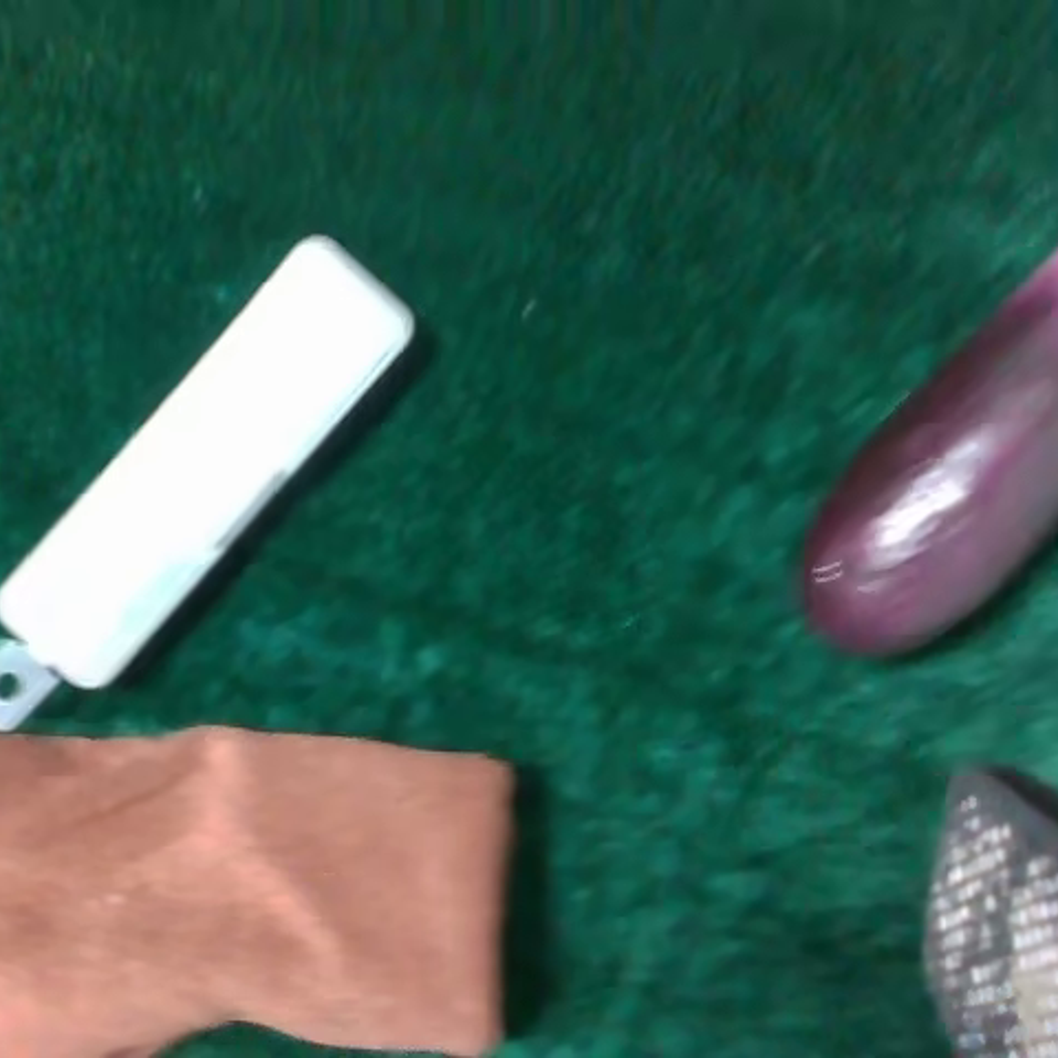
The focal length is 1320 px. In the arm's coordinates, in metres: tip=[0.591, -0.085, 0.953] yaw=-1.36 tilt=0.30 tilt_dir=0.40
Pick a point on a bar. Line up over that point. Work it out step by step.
Bar: pixel (206, 466)
Where the gripper would land: (444, 569)
Error right in the picture ≈ -0.059 m
Error up in the picture ≈ 0.029 m
Picture right, in the arm's axes = (cos(yaw), sin(yaw)) = (cos(-1.36), sin(-1.36)) = (0.209, -0.978)
Picture up, in the arm's axes = (-sin(yaw), cos(yaw)) = (0.978, 0.209)
Move = error right × picture right + error up × picture up = -0.059 × (0.209, -0.978) + 0.029 × (0.978, 0.209) = (0.016, 0.064) m
Goal = tip + move = (0.591, -0.085) + (0.016, 0.064) = (0.607, -0.021) m
Distance to move = √(0.016² + 0.064²) = 0.066 m
Lined up already (within 0.02 m)? 0.066 ≥ 0.02, so no
